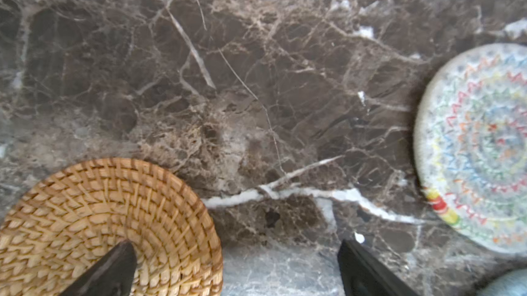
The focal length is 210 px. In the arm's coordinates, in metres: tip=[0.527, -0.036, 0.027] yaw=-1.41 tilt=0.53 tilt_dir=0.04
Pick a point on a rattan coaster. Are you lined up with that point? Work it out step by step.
Rattan coaster: pixel (98, 217)
Going straight down, the gripper lands at: (233, 244)
Gap right in the picture ≈ -0.064 m
Gap up in the picture ≈ 0.016 m
Picture right, in the arm's axes = (cos(yaw), sin(yaw)) = (cos(-1.41), sin(-1.41)) = (0.160, -0.987)
Picture up, in the arm's axes = (-sin(yaw), cos(yaw)) = (0.987, 0.160)
Move = gap right × picture right + gap up × picture up = -0.064 × (0.160, -0.987) + 0.016 × (0.987, 0.160) = (0.006, 0.066) m
New position = tip + move = (0.527, -0.036) + (0.006, 0.066) = (0.533, 0.030) m
Length of the move = √(0.006² + 0.066²) = 0.066 m
Lined up (within 0.02 m)? 0.066 ≥ 0.02, so no
